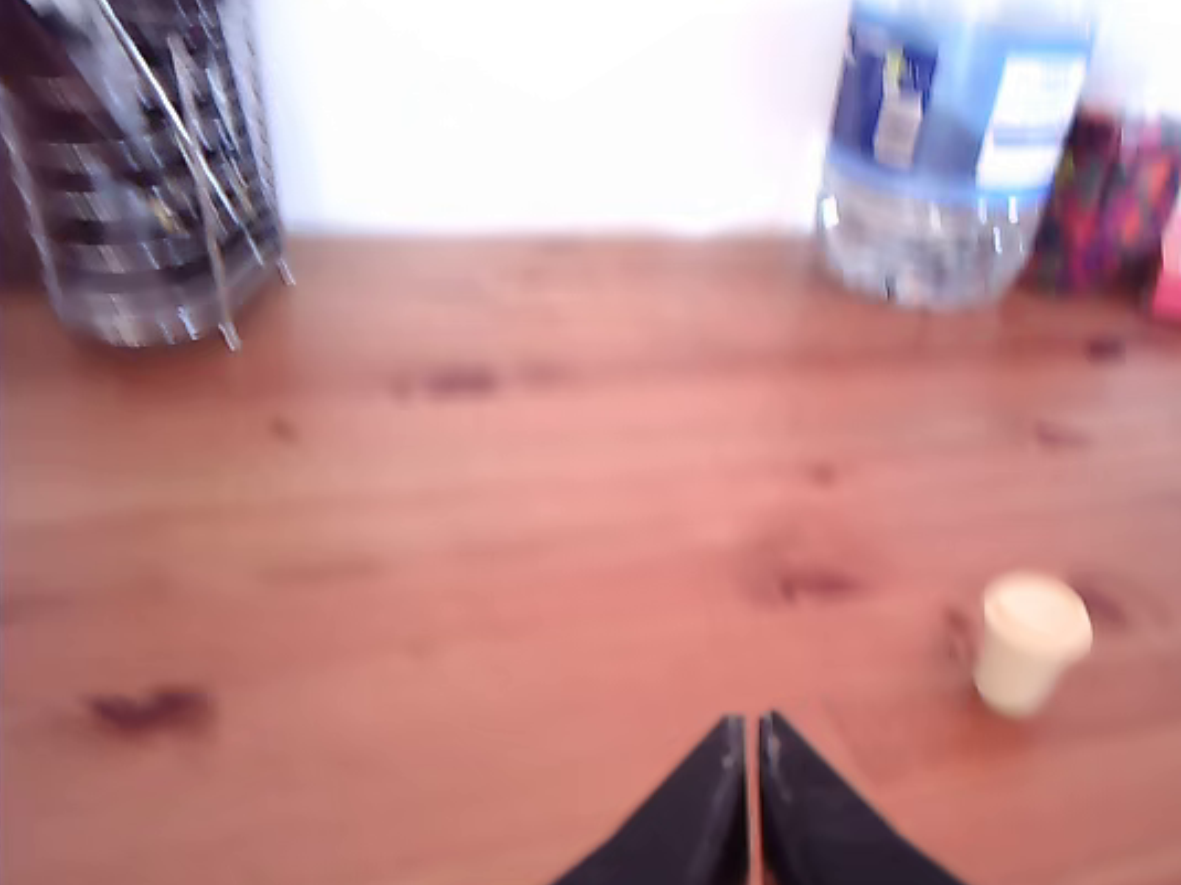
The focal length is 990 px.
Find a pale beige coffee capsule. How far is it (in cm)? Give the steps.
Pixel: (1038, 636)
Edge pixels: (1025, 715), (1043, 575)
Span in the image = sqrt((1043 - 1025)^2 + (715 - 575)^2) = 141 px
Physical span ≈ 5.2 cm
Depth = focal length * physical span / span in the image = 990 * 5.2 / 141 = 36.5 cm
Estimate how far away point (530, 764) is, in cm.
32.2
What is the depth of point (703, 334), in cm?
60.6
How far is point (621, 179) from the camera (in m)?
0.70
